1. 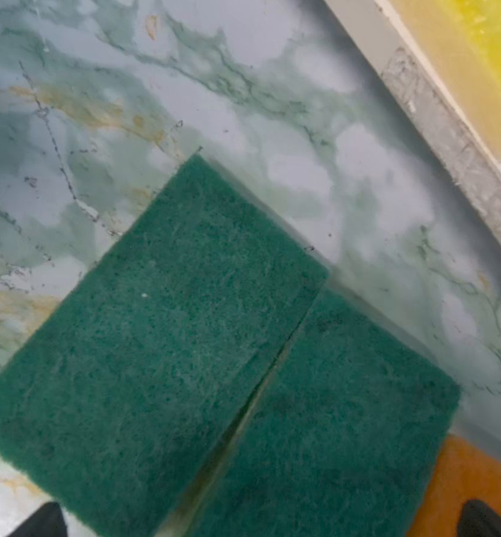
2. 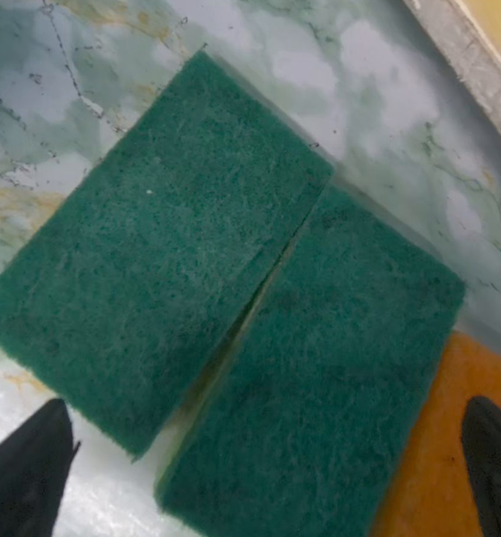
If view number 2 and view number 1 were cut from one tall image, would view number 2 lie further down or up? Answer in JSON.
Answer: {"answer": "down"}
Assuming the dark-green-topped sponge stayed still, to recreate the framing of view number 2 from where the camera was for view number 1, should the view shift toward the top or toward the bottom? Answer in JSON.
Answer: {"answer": "toward the bottom"}
